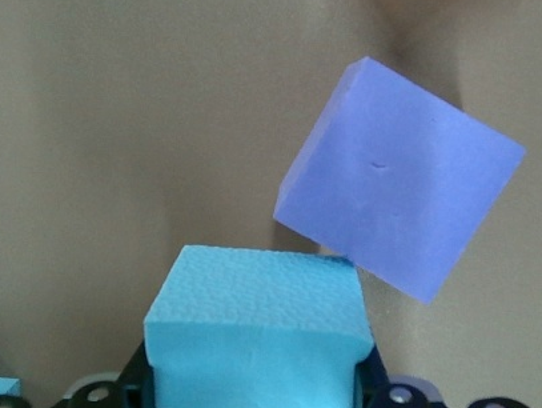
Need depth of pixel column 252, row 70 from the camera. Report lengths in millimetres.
216 millimetres
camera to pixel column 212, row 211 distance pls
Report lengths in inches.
9.1 inches
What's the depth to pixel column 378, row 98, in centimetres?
15.9 centimetres
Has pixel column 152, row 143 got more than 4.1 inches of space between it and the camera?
yep
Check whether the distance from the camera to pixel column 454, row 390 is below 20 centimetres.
nope
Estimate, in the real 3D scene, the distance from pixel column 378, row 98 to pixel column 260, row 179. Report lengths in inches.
3.2 inches
